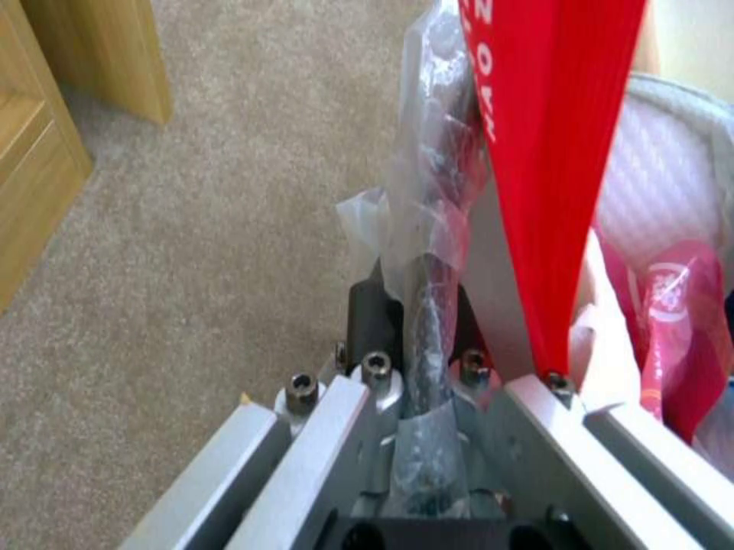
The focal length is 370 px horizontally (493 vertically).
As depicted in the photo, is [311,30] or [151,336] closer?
[151,336]

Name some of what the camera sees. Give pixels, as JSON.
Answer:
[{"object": "red wrapper", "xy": [551, 153]}]

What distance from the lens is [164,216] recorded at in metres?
0.429

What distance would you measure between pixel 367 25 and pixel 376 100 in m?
0.135

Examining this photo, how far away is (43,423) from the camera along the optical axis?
0.327 meters

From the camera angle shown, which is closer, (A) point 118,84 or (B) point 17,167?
(B) point 17,167

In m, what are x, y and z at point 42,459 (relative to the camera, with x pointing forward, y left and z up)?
(0.317, 0.280, -0.117)

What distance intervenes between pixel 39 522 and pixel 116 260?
0.626 feet

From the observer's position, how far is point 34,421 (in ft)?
1.070

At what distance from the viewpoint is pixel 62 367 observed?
348 millimetres

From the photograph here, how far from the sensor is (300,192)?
479 mm

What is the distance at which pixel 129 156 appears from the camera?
0.448 meters

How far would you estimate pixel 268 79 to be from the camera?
53.9 cm

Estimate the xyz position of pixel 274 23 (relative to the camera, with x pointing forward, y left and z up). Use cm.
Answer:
(58.3, 14.4, 30.4)

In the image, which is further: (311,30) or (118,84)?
(311,30)

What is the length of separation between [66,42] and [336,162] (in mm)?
332

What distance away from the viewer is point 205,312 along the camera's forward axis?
1.306 ft

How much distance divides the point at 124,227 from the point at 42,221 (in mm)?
71
